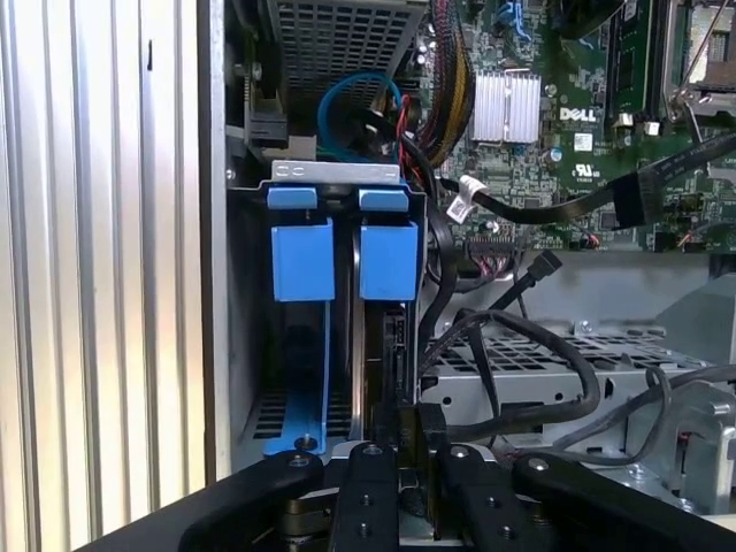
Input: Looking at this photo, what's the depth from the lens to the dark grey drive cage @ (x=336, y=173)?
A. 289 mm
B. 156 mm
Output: B
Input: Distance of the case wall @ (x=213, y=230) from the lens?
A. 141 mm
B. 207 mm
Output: A
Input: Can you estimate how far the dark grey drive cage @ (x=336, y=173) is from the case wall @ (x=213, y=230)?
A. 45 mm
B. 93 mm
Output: A
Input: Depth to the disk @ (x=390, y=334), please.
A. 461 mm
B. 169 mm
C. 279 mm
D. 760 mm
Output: B
